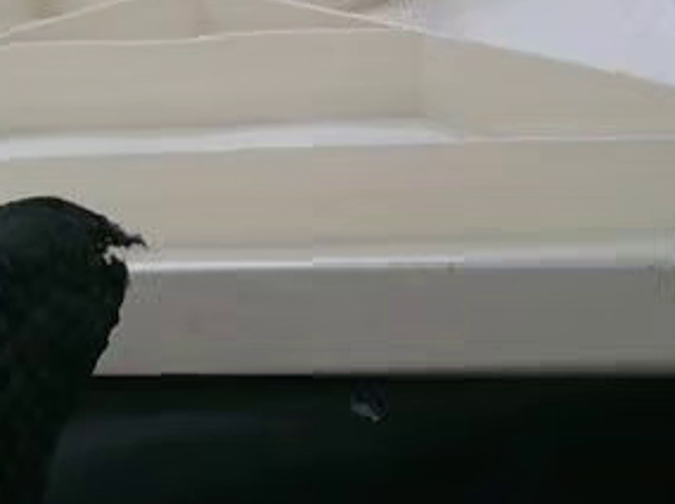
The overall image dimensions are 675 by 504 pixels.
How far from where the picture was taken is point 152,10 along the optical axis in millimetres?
290

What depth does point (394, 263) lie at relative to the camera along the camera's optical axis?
185 millimetres

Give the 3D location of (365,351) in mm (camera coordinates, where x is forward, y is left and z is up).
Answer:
(197, -6, -20)

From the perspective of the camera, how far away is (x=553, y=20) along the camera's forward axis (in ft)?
0.992

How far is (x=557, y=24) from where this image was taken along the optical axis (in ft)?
0.981

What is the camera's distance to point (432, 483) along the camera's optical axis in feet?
0.645

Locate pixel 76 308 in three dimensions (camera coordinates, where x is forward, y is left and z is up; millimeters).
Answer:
(86, 23, -5)

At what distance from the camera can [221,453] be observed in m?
0.192

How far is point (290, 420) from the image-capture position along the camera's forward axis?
19.5 centimetres

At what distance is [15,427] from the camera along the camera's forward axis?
75mm

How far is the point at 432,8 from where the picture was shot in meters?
0.320

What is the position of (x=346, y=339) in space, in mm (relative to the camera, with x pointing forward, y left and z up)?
(196, -2, -17)
